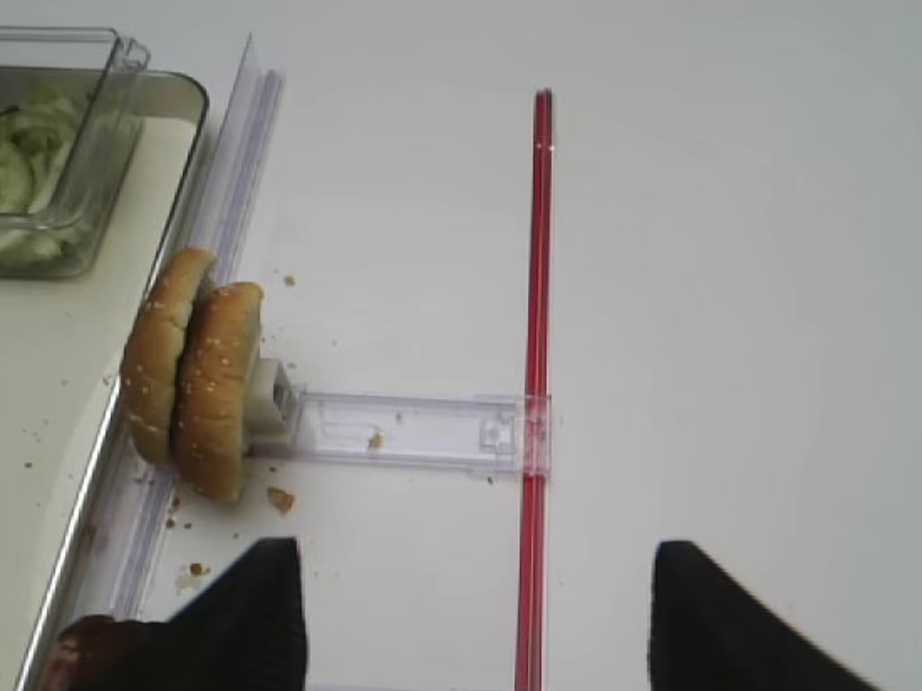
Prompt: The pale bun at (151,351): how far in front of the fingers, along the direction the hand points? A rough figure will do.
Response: That'd be 0.18 meters.

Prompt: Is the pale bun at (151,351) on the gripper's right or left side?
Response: Left!

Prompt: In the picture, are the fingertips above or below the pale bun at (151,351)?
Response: The fingertips appear below the pale bun at (151,351) in the picture.

